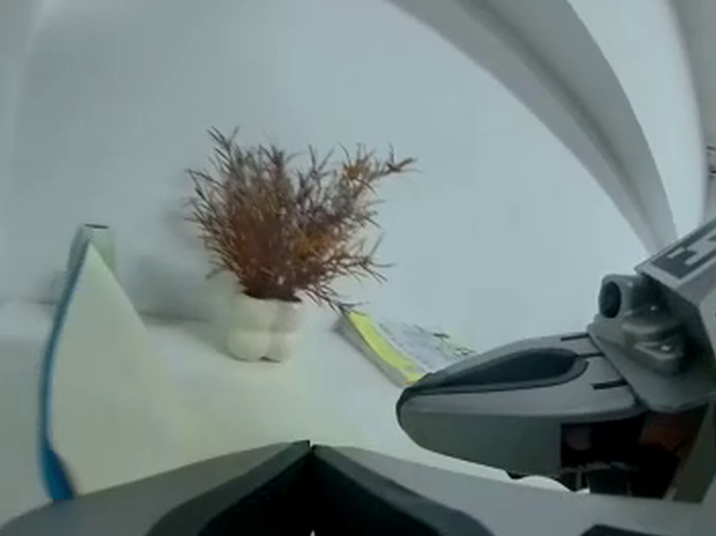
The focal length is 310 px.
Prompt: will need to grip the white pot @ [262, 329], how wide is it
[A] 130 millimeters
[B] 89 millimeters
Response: B

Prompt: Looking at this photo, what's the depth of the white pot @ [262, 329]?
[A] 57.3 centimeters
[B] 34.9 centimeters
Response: B

